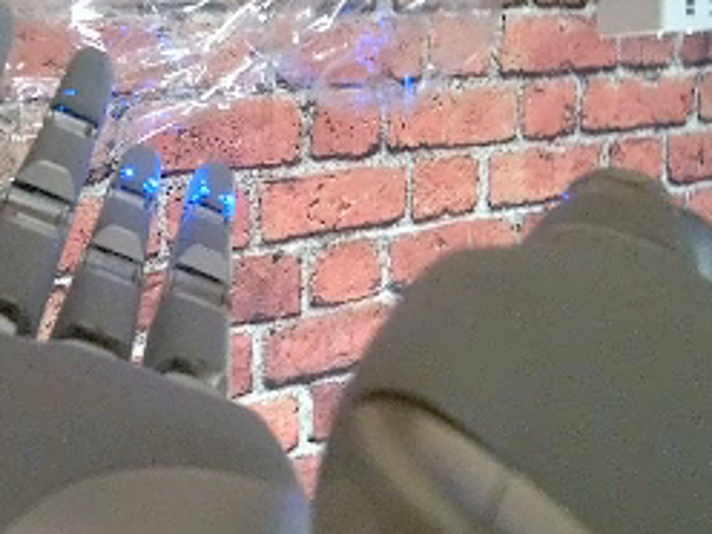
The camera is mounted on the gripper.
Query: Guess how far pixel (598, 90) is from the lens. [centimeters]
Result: Roughly 86.4 centimeters.
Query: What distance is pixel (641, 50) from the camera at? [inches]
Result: Roughly 35.3 inches.
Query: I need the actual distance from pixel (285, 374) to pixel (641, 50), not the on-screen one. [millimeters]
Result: Roughly 574 millimeters.
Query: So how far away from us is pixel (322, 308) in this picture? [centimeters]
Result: Roughly 67.7 centimeters.
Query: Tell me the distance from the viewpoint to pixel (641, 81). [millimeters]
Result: Roughly 907 millimeters.
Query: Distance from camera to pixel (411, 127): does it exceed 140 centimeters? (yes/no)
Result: No.
